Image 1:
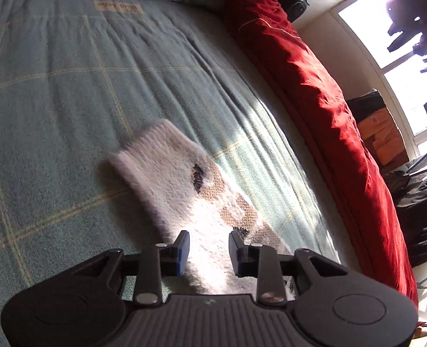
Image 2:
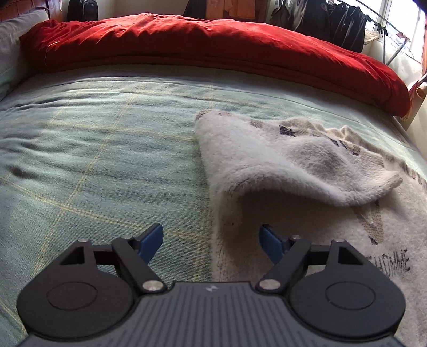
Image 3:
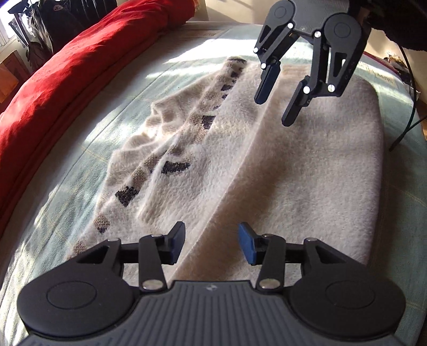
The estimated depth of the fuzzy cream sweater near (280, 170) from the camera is 22.5 cm.
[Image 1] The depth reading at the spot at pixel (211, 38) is 49.0 cm.
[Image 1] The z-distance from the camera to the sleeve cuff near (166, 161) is 22.6 cm.
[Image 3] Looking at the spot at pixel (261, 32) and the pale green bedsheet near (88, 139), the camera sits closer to the spot at pixel (261, 32).
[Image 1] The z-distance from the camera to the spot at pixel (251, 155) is 35.3 cm.
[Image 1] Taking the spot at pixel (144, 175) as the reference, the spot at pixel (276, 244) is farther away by 8.5 cm.
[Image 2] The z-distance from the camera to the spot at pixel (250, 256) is 15.3 cm.
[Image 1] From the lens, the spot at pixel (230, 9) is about 57.8 cm away.
